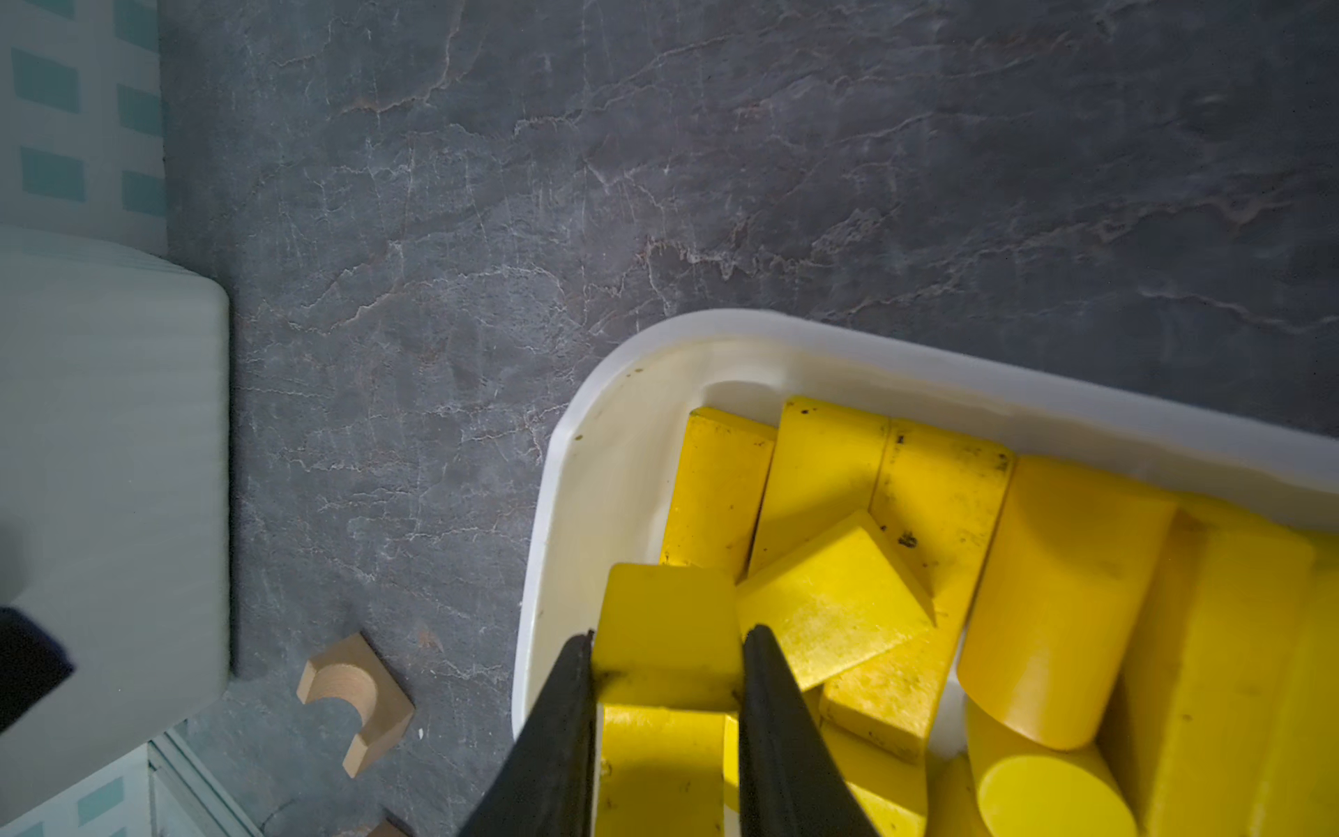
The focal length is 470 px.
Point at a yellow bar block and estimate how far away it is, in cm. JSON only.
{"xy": [1085, 521], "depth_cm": 10.8}
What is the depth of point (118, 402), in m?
0.28
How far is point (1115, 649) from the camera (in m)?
0.11
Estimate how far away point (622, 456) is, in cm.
15.3
